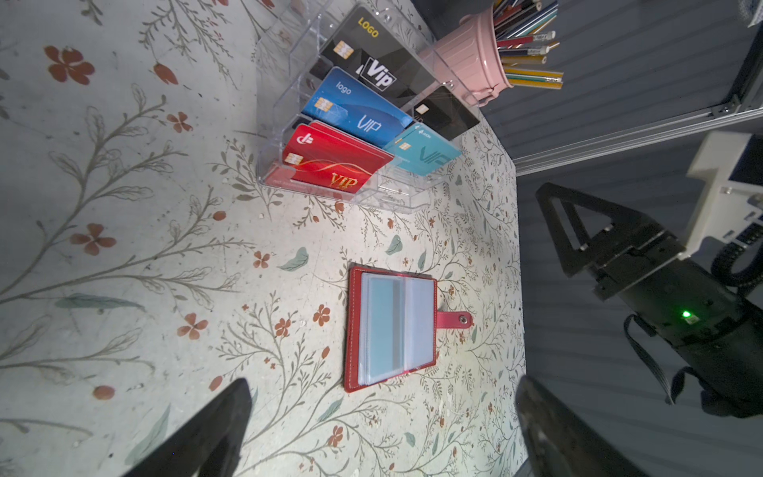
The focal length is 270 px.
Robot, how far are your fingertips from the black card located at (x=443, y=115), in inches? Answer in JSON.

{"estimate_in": 9.5}

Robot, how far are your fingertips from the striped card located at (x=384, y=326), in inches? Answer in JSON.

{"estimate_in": 7.1}

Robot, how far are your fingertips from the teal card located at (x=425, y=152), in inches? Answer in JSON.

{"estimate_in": 9.1}

